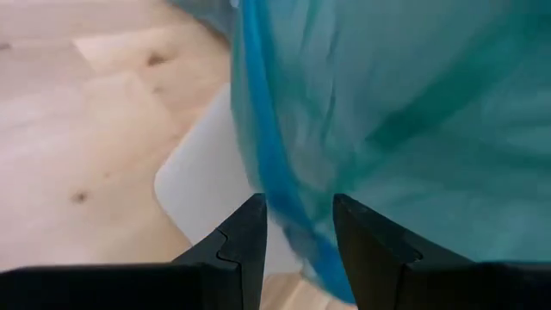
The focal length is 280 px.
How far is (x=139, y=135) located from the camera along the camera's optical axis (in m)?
0.276

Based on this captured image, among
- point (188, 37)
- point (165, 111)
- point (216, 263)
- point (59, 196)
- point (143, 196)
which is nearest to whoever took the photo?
point (216, 263)

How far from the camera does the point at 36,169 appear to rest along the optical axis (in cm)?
21.3

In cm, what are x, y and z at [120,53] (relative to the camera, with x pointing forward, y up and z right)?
(29.6, 11.2, -16.8)

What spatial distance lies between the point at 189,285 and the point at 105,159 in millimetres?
256

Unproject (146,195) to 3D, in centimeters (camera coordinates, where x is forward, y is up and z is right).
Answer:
(25.9, -3.5, -12.2)

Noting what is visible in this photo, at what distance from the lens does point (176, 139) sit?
301 millimetres

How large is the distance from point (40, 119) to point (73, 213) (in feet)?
0.273

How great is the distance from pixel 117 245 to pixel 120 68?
0.180 metres

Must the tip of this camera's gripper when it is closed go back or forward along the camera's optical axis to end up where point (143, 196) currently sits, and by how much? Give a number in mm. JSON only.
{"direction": "forward", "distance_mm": 147}

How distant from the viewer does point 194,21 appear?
0.388 metres

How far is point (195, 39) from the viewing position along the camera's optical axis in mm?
375

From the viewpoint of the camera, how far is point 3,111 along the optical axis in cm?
21.3

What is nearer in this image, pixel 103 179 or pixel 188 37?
pixel 103 179

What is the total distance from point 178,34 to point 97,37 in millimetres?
101

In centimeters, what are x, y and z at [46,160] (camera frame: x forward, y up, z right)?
(21.9, -0.2, -18.4)

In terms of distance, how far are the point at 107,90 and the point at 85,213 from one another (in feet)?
0.400

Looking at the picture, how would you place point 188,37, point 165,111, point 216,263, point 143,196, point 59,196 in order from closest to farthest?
1. point 216,263
2. point 59,196
3. point 143,196
4. point 165,111
5. point 188,37

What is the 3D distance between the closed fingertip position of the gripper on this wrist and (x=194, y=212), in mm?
196

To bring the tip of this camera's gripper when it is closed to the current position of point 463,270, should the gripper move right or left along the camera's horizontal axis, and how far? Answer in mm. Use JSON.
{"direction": "right", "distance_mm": 19}

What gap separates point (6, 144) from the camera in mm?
207

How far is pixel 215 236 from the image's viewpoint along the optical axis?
0.069 meters

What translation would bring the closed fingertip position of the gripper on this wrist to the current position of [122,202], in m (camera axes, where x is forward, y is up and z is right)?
(0.134, -0.020, -0.146)

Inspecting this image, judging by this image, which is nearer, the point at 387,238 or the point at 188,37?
the point at 387,238

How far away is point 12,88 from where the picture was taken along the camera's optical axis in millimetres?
222

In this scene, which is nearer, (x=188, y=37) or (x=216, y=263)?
(x=216, y=263)
